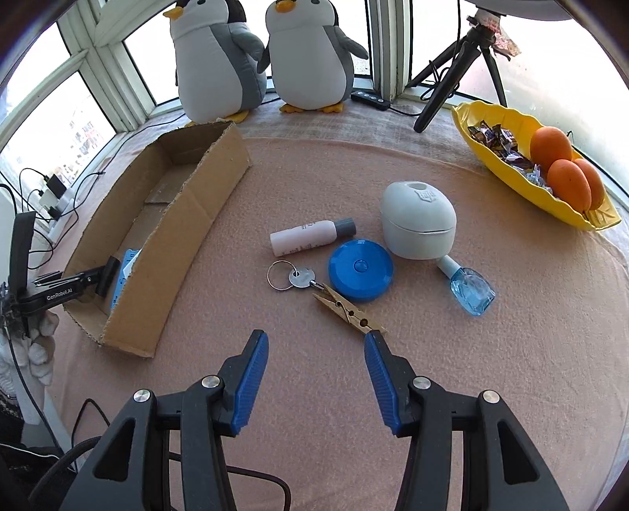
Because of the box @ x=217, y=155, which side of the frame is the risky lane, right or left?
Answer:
left
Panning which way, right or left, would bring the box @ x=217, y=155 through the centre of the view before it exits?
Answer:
left
